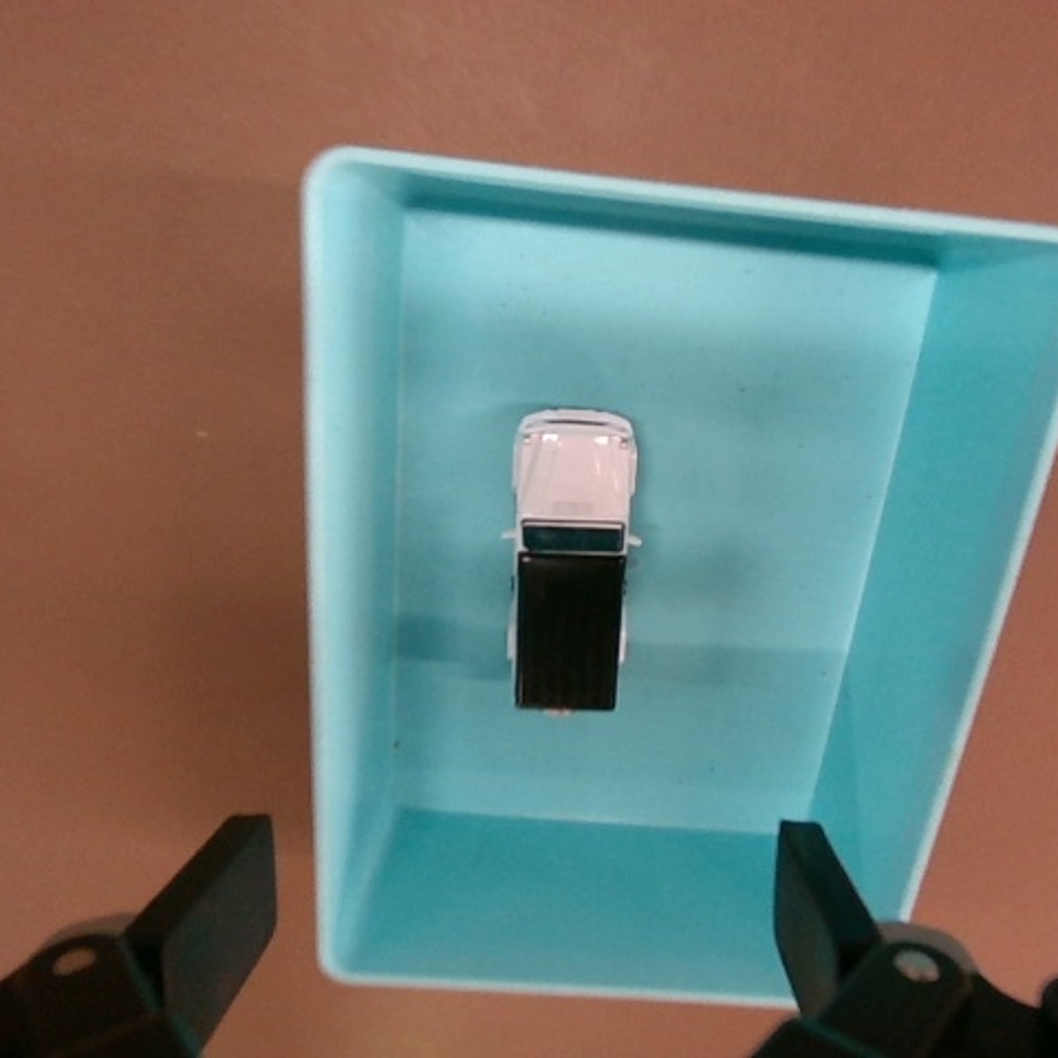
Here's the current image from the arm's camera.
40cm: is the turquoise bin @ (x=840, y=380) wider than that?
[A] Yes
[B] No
[B]
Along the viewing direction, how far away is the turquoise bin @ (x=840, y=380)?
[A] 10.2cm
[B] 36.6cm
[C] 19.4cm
[B]
